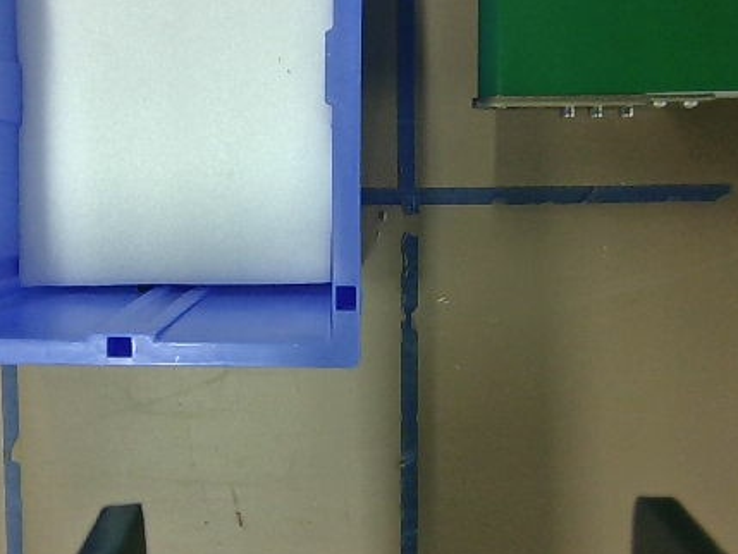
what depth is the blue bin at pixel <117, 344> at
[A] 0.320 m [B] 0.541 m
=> [A]
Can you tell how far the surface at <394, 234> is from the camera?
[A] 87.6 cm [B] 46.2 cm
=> [B]
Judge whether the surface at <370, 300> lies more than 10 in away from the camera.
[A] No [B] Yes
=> [B]
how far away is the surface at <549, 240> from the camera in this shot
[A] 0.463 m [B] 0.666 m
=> [A]
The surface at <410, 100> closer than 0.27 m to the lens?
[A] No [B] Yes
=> [A]
